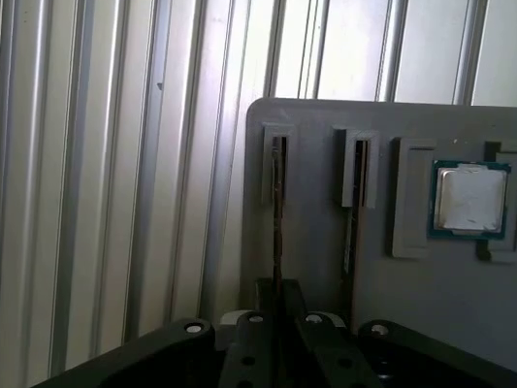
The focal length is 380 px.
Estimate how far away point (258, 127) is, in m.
0.188
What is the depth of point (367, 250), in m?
0.191
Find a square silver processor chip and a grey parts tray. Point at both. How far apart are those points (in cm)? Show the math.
Square silver processor chip: at (470, 191), depth: about 17.7 cm
Grey parts tray: at (367, 260), depth: about 19.2 cm
Offset in the image plane: about 5.6 cm
Depth offset = 19.2 - 17.7 = 1.5 cm
Distance = sqrt(offset in the image plane^2 + depth offset^2) = sqrt(5.6^2 + 1.5^2) = 5.8 cm
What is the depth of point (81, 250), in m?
0.203
